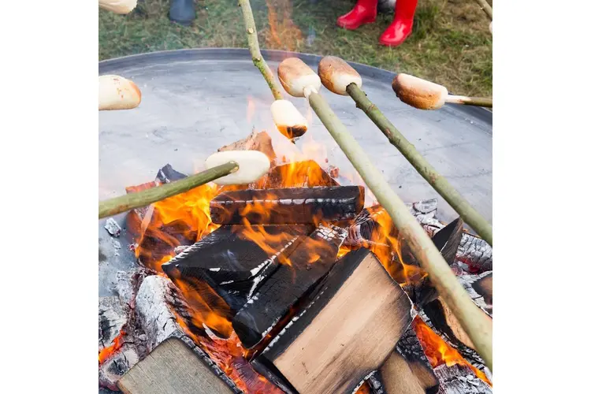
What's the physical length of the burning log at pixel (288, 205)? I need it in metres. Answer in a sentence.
The object referred to as the burning log at pixel (288, 205) is roughly 0.27 metres long.

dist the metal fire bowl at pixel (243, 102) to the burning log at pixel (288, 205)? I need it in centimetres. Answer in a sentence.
The distance separating the metal fire bowl at pixel (243, 102) and the burning log at pixel (288, 205) is roughly 26 centimetres.

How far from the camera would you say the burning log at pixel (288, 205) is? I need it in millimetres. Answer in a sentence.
Along the camera's viewing axis, the burning log at pixel (288, 205) is 1243 millimetres out.

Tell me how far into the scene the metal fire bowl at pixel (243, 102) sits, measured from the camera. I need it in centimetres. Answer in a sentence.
From the lens, the metal fire bowl at pixel (243, 102) is about 139 centimetres away.

